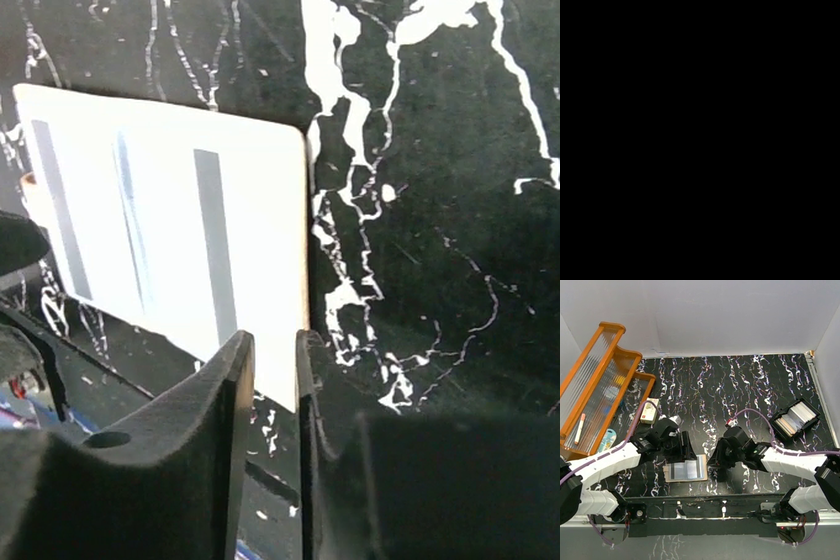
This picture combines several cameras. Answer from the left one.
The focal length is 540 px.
fingers to the holder at <147, 224> forward along the gripper's pointing direction (meters) = 0.072
required lateral move for the holder at <147, 224> = left
